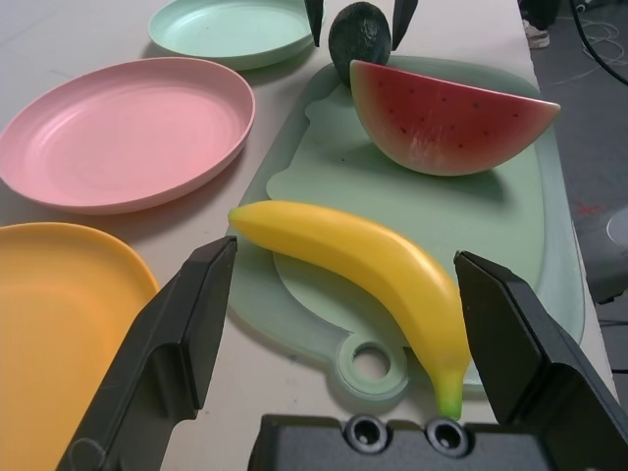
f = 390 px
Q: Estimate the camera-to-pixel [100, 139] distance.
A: 12 inches.
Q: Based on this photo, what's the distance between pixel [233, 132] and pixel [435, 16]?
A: 12 inches.
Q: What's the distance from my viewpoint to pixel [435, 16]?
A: 18 inches.
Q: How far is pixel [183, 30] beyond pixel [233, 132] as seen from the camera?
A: 5 inches.
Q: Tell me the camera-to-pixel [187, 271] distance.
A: 4 inches.
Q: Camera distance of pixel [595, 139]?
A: 66 inches.
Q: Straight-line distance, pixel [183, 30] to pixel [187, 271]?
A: 17 inches.
